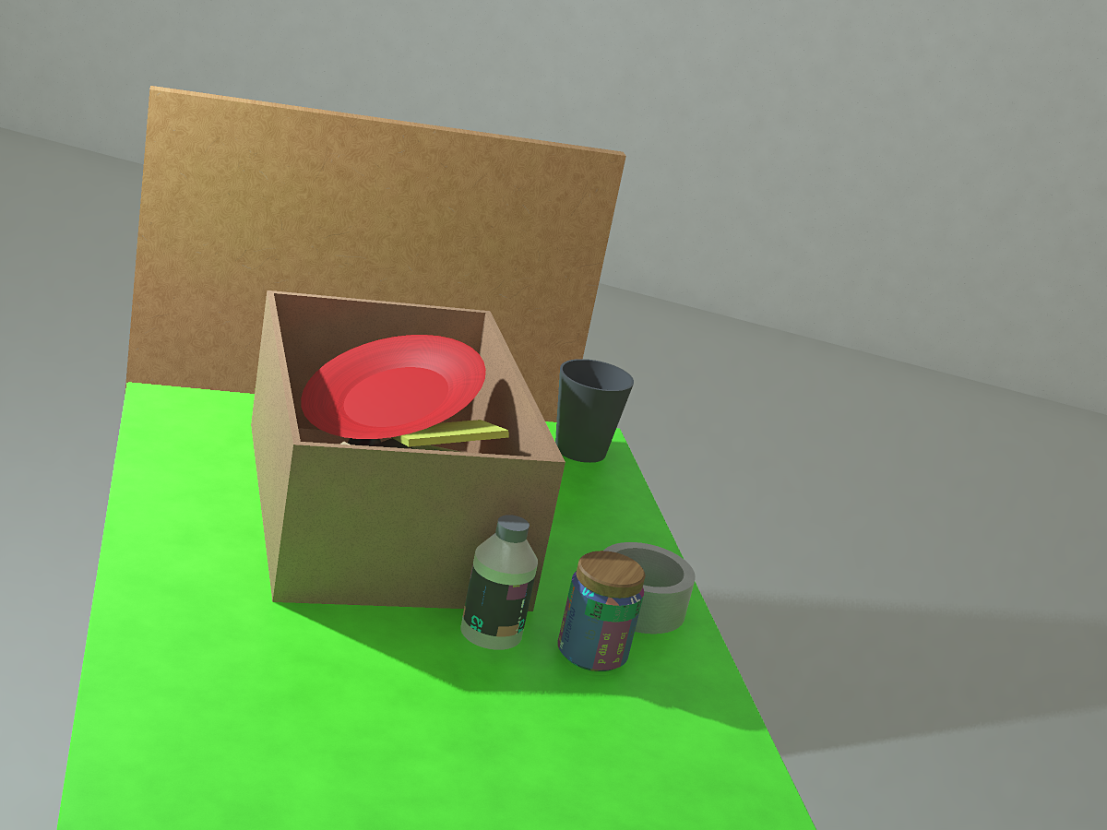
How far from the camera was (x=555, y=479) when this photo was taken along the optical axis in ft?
4.840

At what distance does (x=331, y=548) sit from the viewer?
145.3cm

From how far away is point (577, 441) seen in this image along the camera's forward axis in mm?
1858

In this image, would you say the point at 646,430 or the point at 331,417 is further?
the point at 646,430

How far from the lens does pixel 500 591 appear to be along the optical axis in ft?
4.710

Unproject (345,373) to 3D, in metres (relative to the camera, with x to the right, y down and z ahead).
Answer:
(-0.229, -0.045, 1.683)

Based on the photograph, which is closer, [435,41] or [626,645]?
[626,645]

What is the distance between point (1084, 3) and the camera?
444.4cm

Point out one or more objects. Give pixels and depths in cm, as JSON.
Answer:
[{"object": "cup", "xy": [589, 408], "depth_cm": 183.1}, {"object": "bottle", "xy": [500, 586], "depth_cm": 143.4}]

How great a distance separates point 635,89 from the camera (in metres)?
4.834

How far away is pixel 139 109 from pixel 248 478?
389.6cm

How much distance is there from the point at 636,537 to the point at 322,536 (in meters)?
0.418

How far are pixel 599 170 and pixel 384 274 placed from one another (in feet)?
1.088

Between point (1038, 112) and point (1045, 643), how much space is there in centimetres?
185.7

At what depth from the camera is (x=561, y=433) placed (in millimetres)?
1870

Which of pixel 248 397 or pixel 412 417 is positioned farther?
pixel 248 397

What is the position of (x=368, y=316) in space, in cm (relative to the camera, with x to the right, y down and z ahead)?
(-21.3, -11.3, 176.0)

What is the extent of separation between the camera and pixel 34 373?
12.145ft
